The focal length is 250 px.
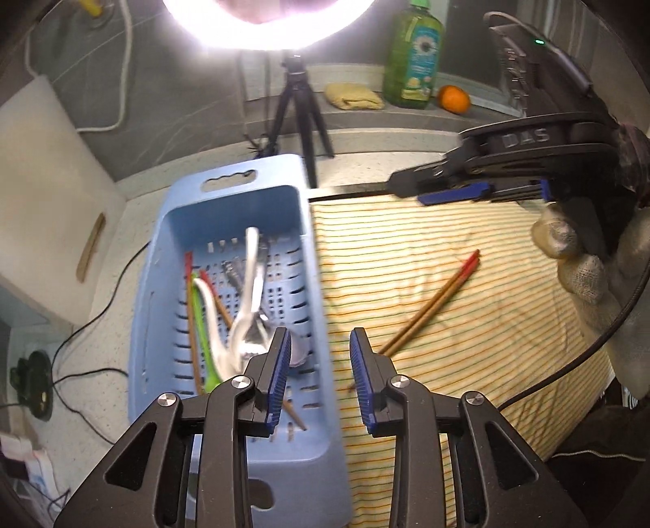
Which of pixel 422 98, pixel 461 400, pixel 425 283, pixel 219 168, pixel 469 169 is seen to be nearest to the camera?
pixel 461 400

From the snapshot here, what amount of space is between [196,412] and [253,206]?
253mm

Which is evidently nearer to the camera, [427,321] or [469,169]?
[469,169]

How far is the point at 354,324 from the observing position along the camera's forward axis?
23.7 centimetres

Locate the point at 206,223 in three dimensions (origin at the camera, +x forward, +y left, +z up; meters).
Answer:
(0.289, 0.143, 0.059)

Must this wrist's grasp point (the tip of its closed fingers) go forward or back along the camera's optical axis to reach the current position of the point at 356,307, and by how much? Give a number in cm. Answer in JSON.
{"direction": "forward", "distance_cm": 11.5}

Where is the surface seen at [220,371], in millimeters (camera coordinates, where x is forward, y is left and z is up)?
(211, 95, -96)

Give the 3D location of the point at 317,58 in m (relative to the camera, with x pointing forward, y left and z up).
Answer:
(0.372, 0.007, 0.429)

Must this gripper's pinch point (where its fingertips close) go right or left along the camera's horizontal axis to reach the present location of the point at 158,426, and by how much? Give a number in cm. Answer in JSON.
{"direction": "left", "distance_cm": 4.7}

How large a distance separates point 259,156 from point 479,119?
1.647 ft

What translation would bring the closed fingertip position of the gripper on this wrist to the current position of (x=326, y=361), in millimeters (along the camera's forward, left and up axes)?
(39, -4, -30)

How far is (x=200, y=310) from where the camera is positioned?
26.9 centimetres

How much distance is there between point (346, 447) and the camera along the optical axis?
18.0 cm

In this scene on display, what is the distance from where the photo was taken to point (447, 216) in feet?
1.026

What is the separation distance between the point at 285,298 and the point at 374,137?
1.128ft

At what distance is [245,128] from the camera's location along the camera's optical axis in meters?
0.368

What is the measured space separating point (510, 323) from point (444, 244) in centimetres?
13.2

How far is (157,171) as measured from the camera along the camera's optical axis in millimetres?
374

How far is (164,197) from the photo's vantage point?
39.0 centimetres

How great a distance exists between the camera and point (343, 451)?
0.449 ft

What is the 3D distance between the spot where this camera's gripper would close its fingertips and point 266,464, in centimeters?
10.7

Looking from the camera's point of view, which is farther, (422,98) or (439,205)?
(422,98)

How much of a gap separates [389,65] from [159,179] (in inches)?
19.56

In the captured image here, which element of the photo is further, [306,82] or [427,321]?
[306,82]

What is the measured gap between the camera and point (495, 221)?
310 mm

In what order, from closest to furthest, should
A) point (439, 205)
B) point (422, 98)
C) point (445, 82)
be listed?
point (439, 205) < point (422, 98) < point (445, 82)

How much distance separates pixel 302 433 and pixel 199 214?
26.8 centimetres
